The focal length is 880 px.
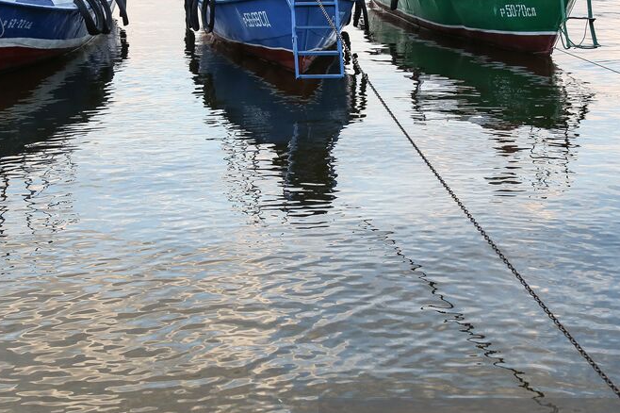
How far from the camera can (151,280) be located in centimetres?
964

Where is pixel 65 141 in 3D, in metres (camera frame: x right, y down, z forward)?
(-4.45, -1.18, 16.01)

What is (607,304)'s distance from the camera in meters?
9.04

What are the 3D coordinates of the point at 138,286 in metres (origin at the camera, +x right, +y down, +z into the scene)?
(-1.83, 0.85, 9.49)

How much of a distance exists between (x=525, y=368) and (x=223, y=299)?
3140mm

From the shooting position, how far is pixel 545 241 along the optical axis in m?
10.8

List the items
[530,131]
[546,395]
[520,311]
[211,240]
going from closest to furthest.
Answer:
[546,395]
[520,311]
[211,240]
[530,131]

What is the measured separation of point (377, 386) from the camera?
7445mm

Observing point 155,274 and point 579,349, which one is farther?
point 155,274

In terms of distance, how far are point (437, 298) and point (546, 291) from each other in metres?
1.18

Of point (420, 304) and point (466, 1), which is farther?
point (466, 1)

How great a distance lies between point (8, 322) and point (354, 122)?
1016 centimetres

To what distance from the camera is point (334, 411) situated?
7.07 m

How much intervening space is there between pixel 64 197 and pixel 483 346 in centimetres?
699

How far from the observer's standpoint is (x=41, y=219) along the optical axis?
11.7 m

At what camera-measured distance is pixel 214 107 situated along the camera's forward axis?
19.1 metres

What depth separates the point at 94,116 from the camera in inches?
718

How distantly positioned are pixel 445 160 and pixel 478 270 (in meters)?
4.93

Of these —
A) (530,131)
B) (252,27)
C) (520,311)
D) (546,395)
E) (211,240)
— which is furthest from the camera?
(252,27)

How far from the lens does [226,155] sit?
15076 millimetres

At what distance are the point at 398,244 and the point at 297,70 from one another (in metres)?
11.1

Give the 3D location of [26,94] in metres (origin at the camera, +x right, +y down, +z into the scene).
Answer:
(-6.53, -2.59, 20.25)

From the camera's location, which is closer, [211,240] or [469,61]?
[211,240]
